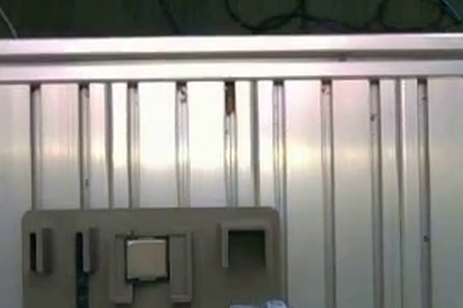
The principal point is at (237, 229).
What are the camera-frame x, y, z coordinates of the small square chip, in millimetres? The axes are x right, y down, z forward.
(-69, 22, 498)
